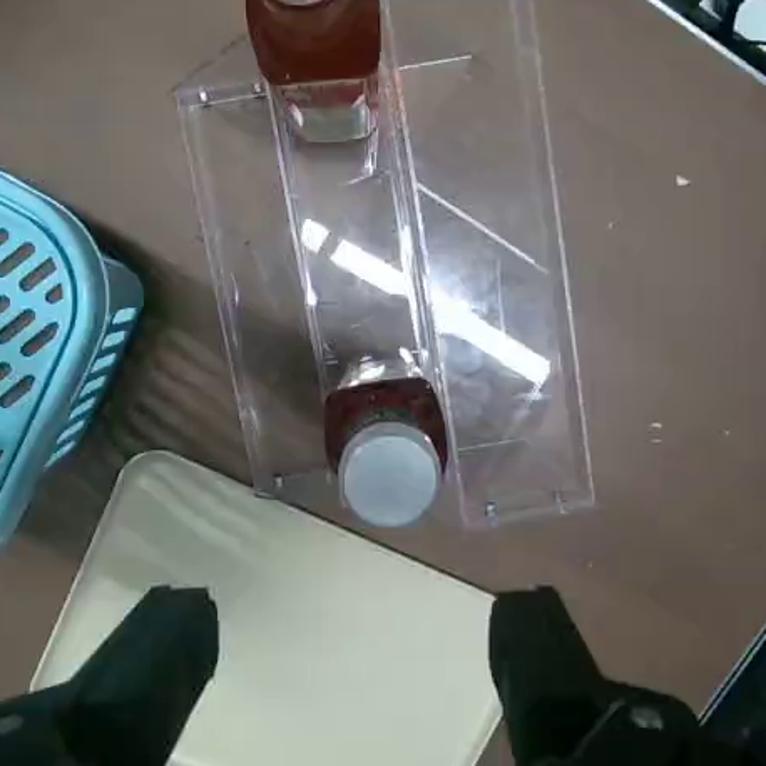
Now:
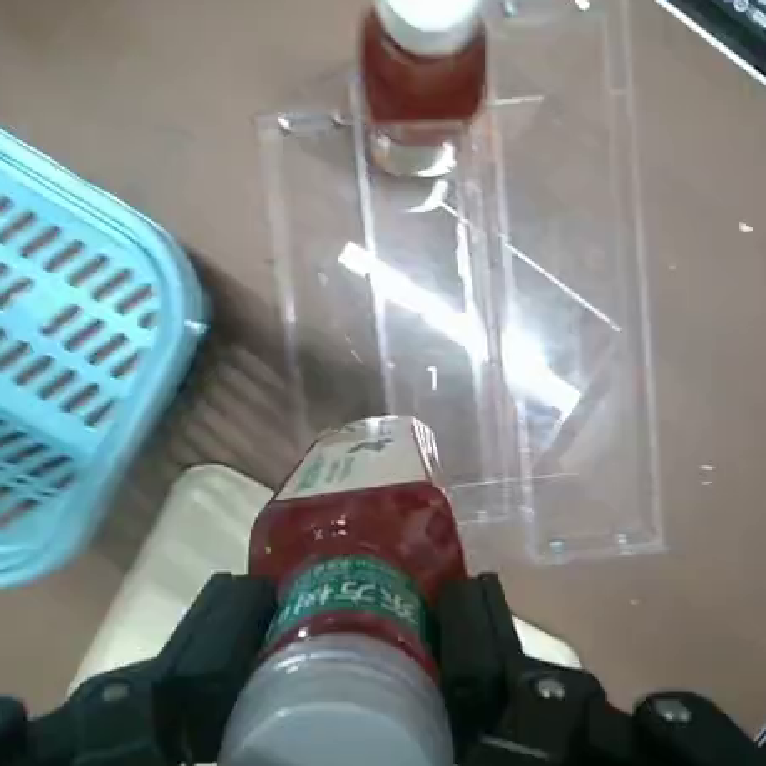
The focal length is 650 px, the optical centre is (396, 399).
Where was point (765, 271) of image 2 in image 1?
[702, 224]
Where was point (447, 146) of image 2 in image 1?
[361, 109]
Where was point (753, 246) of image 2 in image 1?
[689, 199]
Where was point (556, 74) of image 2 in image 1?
[479, 31]
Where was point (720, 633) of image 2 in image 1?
[676, 588]
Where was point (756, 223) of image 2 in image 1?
[690, 174]
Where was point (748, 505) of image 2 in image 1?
[697, 460]
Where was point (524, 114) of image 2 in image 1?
[449, 75]
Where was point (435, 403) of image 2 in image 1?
hidden
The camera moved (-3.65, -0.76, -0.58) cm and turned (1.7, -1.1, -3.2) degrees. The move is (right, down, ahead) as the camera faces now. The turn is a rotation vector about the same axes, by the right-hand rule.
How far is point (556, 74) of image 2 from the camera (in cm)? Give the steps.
Match in image 1: (479, 31)
Lens distortion: small
Corrected for the turn = (479, 31) rotated by (-1.7, 1.1, 3.2) degrees = (510, 60)
Shift in x = 510 - 556 = -46 px
Pixels from centre = 510 - 396 = 114 px
Depth = (focal length * move right - pixels from centre * move ahead) / shift = (650 * (-3.65) - 114 * (-0.58)) / (-46) = (-2372.5 - (-66.12)) / (-46) = -2306.38 / (-46) = 50.1 cm
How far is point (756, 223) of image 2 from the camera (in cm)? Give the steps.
Match in image 1: (690, 174)
Lens distortion: small
Corrected for the turn = (690, 174) rotated by (-1.7, 1.1, 3.2) degrees = (714, 210)
Shift in x = 714 - 756 = -42 px
Pixels from centre = 714 - 396 = 318 px
Depth = (focal length * move right - pixels from centre * move ahead) / shift = (650 * (-3.65) - 318 * (-0.58)) / (-42) = (-2372.5 - (-184.44)) / (-42) = -2188.06 / (-42) = 52.1 cm
